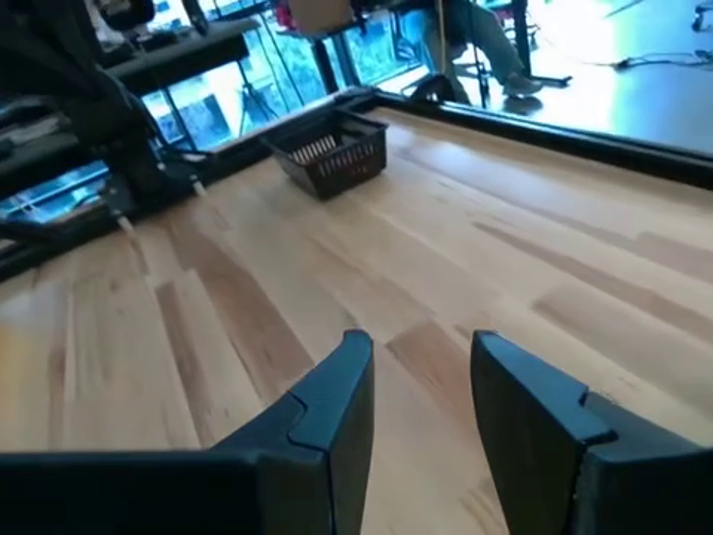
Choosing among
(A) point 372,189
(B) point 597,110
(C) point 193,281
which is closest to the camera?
(C) point 193,281

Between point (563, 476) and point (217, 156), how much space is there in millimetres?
746

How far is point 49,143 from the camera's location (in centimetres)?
98.7

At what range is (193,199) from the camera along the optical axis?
0.68 metres

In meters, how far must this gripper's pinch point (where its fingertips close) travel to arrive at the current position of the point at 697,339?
0.23

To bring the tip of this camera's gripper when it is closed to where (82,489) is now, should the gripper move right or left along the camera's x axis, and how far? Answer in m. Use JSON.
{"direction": "left", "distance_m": 0.037}

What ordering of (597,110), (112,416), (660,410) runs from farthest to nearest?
1. (597,110)
2. (112,416)
3. (660,410)

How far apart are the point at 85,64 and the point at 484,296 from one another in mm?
293

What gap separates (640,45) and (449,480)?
3.82 m

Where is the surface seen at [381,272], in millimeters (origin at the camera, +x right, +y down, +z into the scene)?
(21, 4, 403)

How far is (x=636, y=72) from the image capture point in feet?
9.36

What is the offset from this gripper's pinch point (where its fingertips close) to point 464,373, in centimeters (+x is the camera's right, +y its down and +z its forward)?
(4.9, 4.6, 18.1)

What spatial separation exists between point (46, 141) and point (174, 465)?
1166 millimetres

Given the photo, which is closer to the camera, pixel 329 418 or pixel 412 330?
pixel 329 418

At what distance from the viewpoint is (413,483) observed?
0.24m

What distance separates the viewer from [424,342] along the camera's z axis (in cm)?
32.1

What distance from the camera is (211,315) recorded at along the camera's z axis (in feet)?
1.40

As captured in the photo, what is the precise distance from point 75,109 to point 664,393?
2.157 feet

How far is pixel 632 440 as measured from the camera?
5.8cm

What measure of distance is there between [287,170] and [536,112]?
2621 mm

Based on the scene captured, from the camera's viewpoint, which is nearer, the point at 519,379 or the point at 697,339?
the point at 519,379

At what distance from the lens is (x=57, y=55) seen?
0.957 feet

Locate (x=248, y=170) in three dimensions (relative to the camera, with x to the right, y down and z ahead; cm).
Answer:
(-15.6, -14.2, 71.4)

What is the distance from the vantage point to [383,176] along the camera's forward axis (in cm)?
55.6

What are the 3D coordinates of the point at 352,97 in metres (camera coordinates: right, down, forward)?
(-0.005, -0.279, 0.792)

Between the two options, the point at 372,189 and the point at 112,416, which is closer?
the point at 112,416

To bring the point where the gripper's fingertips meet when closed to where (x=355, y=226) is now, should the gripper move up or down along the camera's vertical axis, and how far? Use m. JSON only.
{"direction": "up", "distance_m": 0.059}
